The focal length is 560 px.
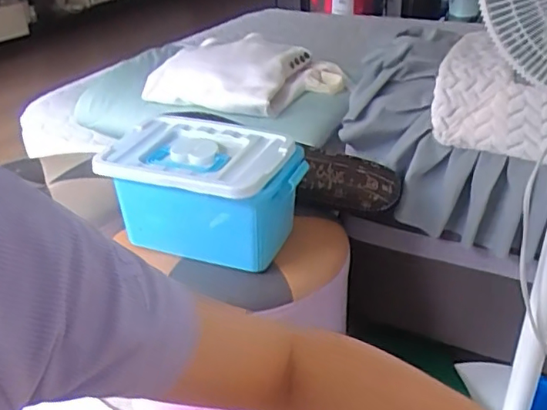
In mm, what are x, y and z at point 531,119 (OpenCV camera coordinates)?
(356, -117, 775)

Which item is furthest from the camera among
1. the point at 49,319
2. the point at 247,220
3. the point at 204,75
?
the point at 204,75

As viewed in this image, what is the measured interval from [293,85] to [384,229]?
325 millimetres

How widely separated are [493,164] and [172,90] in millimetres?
601

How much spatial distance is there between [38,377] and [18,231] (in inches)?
2.33

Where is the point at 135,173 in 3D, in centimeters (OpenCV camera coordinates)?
(-17.4, -4.1, 71.4)

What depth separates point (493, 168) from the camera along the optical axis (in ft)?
2.731

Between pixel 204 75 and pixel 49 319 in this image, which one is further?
pixel 204 75

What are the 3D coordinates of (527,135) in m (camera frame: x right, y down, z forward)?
(0.356, -0.098, 0.788)

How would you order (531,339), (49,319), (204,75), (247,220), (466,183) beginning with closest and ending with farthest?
(49,319) < (247,220) < (531,339) < (466,183) < (204,75)

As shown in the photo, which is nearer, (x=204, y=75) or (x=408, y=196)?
(x=408, y=196)

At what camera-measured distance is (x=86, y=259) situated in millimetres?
249

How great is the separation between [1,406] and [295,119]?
84.4 cm

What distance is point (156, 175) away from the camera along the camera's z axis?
27.60 inches

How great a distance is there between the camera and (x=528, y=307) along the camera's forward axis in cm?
76.1

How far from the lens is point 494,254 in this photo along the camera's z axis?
897 mm

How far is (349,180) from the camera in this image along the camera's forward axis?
0.868 meters

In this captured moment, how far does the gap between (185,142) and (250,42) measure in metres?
0.411

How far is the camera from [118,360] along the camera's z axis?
0.855ft

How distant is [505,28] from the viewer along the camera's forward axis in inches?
28.87

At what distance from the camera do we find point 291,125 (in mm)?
998

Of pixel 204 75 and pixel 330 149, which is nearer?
pixel 330 149

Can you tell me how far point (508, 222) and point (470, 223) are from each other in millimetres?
57
